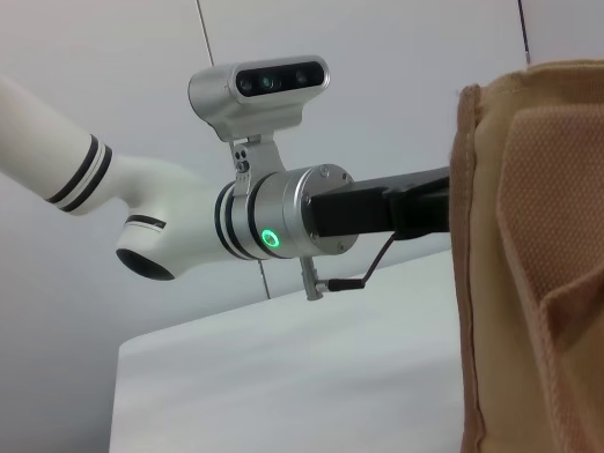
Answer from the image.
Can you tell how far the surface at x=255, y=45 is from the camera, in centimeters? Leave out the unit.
85
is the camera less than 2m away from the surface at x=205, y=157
yes
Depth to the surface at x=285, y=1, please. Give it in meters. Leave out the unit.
0.86
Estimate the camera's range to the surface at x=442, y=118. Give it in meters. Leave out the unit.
0.92
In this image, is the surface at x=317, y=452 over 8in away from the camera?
yes
